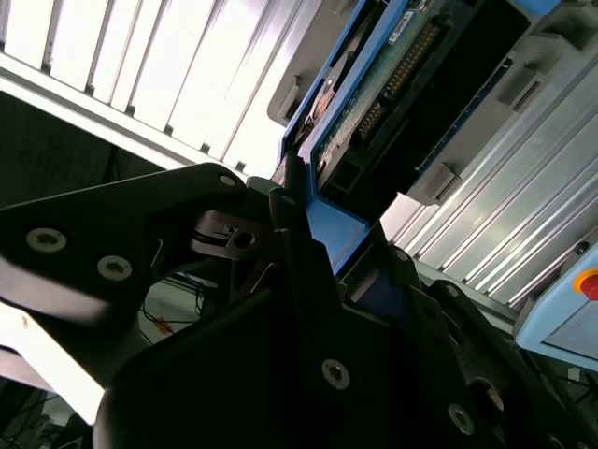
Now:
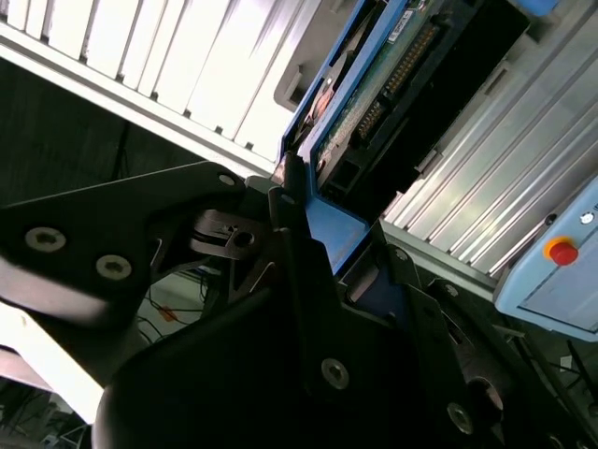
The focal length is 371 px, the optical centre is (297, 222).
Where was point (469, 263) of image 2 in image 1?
[487, 293]
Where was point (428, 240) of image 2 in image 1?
[441, 269]
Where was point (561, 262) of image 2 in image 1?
[592, 296]
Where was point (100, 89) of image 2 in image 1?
[66, 102]
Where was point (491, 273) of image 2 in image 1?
[511, 303]
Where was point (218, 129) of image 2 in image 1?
[204, 147]
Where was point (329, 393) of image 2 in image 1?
on the gripper
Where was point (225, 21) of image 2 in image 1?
[210, 24]
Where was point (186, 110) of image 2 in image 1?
[167, 126]
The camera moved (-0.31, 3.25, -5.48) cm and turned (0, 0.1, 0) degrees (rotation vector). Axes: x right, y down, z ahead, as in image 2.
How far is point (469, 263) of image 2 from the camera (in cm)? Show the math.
Same point in image 1: (487, 293)
Lens distortion: small
Without the rotation = (487, 293) rotated by (0, -0.1, 0) degrees = (486, 293)
Parallax in y = 293 − 263 = 30 px
Pixels from centre = 293 − 222 = 71 px
Depth = (focal length × move down − pixels from centre × move ahead) ÷ parallax = (371 × 3.25 − 71 × (-5.48)) ÷ 30 = (1205.75 − (-389.08)) ÷ 30 = 1594.83 ÷ 30 = 53.2 cm
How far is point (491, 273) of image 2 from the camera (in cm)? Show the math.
Same point in image 1: (511, 303)
Lens distortion: small
Without the rotation = (511, 303) rotated by (0, -0.1, 0) degrees = (510, 303)
Parallax in y = 303 − 273 = 30 px
Pixels from centre = 303 − 222 = 81 px
Depth = (focal length × move down − pixels from centre × move ahead) ÷ parallax = (371 × 3.25 − 81 × (-5.48)) ÷ 30 = (1205.75 − (-443.88)) ÷ 30 = 1649.63 ÷ 30 = 55.0 cm
